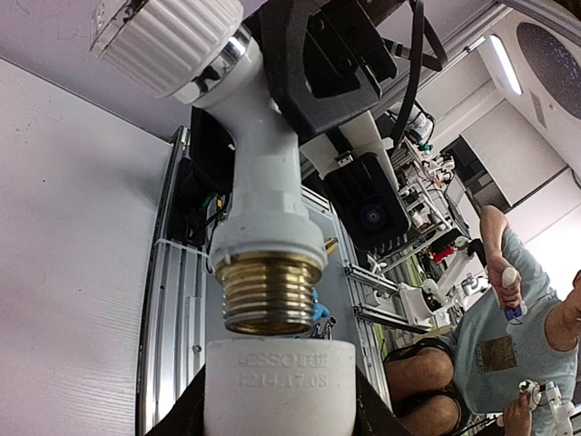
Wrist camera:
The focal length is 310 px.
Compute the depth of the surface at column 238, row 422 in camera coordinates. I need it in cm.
5.7 centimetres
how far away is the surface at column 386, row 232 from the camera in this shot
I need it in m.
0.159 metres
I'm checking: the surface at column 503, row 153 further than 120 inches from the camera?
yes
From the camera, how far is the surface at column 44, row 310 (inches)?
11.6 inches
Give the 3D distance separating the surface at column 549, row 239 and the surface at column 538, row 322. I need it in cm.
413.8 centimetres
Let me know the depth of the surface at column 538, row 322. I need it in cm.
66.7 centimetres
